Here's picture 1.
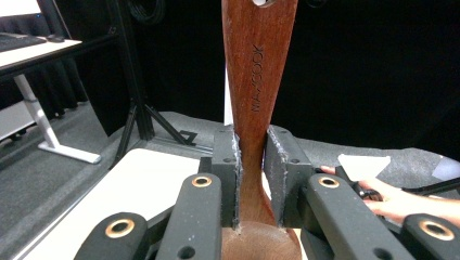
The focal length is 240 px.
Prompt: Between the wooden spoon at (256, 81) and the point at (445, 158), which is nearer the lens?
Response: the wooden spoon at (256, 81)

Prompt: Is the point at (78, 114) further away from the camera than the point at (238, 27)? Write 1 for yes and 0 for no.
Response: 1

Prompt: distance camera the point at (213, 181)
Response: 6.9cm

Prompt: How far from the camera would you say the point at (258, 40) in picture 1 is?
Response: 8.0cm

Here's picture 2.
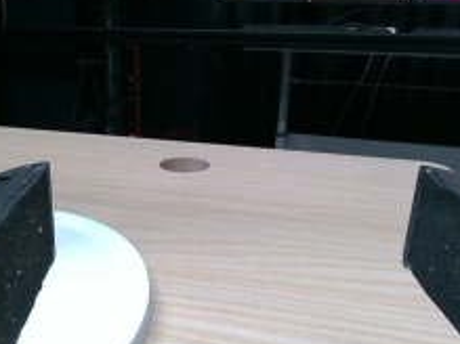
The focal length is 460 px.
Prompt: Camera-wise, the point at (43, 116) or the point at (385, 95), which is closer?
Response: the point at (43, 116)

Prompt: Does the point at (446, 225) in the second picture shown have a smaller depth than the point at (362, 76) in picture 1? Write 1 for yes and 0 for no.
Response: 1

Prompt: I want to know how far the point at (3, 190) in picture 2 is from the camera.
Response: 8.2cm

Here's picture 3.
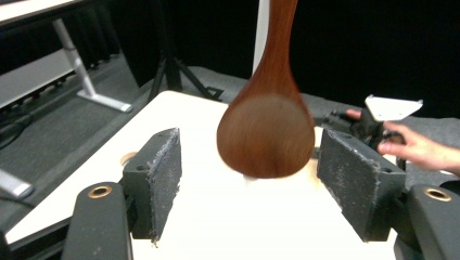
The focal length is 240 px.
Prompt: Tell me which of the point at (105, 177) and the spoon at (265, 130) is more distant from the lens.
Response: the point at (105, 177)

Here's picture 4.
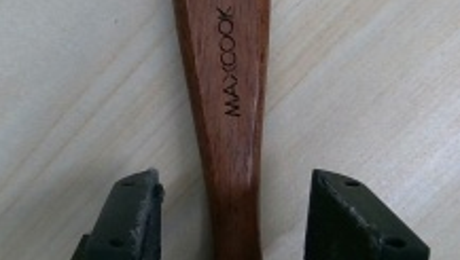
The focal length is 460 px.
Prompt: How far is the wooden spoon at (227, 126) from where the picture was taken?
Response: 11.5cm

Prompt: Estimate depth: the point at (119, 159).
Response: 12.1cm

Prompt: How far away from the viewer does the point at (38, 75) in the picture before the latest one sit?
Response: 153.9cm

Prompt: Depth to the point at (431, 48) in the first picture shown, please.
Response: 111.6cm

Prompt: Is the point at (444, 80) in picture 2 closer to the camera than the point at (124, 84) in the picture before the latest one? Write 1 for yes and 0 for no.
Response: 1

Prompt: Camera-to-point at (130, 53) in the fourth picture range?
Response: 12.2cm

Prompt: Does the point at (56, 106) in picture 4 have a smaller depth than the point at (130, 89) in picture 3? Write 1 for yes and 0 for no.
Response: 1

